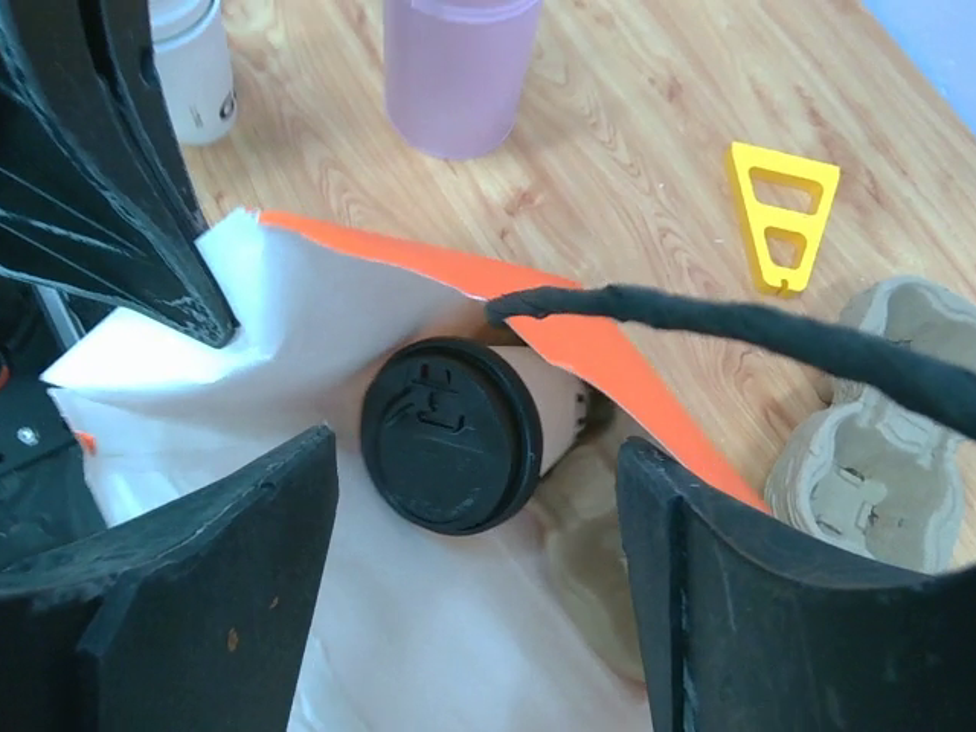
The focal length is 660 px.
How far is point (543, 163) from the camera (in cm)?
52.0
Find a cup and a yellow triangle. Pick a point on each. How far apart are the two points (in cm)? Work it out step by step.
Cup: at (456, 41), depth ~ 39.5 cm
Yellow triangle: at (792, 171), depth ~ 53.6 cm
Offset across the image ~ 26.9 cm
Depth offset = 53.6 - 39.5 = 14.1 cm
Distance = sqrt(offset across the image**2 + depth offset**2) = sqrt(26.9**2 + 14.1**2) = 30.4 cm
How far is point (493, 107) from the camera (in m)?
0.47
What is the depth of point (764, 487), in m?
0.43
